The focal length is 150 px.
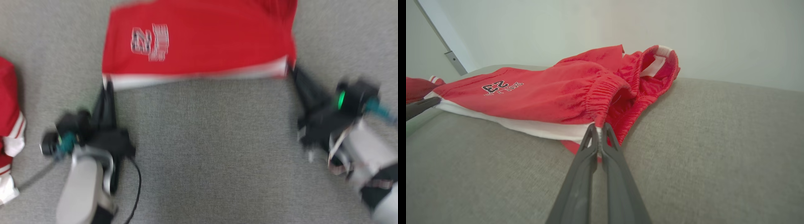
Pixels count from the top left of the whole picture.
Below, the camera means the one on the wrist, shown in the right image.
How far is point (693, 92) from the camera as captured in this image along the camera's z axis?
0.215 metres

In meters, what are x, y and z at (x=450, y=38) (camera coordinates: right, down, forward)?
(-0.891, -0.483, 0.811)

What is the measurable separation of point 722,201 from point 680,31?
36.6cm

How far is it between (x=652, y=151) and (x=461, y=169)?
0.191m

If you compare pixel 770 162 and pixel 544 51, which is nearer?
pixel 770 162

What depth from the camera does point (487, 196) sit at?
0.124 m

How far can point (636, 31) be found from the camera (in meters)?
0.384

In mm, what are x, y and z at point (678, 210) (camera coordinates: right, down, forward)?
(47, 56, 98)

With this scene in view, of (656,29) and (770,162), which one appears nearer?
(770,162)

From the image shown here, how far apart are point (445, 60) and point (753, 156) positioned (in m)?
1.315

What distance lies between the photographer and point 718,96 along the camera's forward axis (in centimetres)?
19.8

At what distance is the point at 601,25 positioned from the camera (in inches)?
16.38

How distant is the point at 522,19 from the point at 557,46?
0.549 ft

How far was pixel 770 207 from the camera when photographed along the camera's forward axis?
0.090m

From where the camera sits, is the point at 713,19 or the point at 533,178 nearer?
the point at 533,178

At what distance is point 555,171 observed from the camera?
0.133 meters

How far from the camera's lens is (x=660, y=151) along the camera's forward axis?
0.135m
